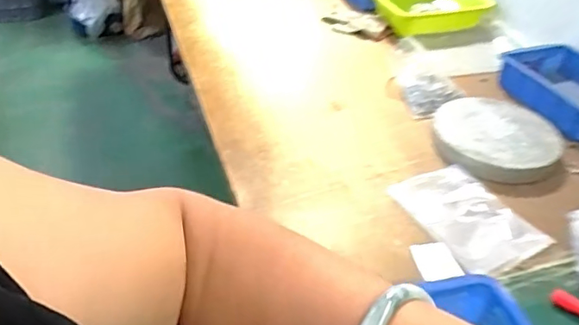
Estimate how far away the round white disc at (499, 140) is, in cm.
91.7
